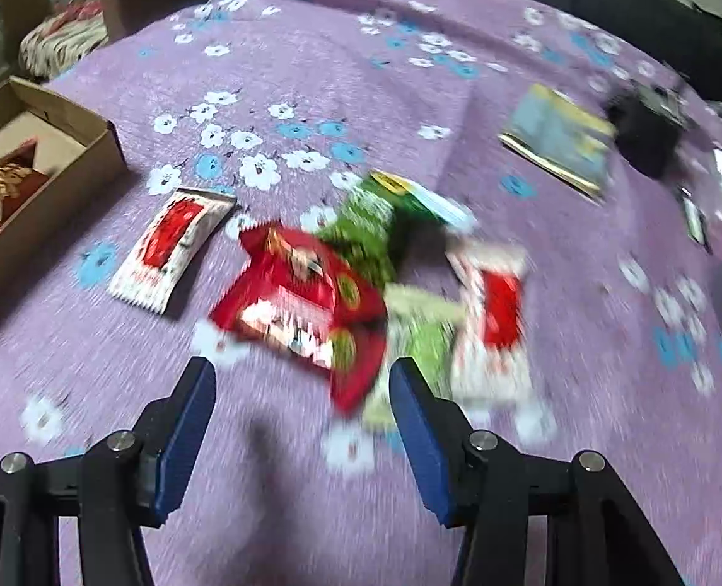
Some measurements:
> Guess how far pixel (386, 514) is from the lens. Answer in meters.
Close to 0.13 m.
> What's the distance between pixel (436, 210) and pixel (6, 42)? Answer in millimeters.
3279 mm or so.
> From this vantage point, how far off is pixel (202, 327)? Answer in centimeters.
I'd estimate 16 cm.
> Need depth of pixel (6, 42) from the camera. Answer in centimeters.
142 cm, roughly.
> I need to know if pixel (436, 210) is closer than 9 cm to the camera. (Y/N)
N
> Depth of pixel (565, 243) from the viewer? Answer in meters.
Somewhere near 0.20 m.
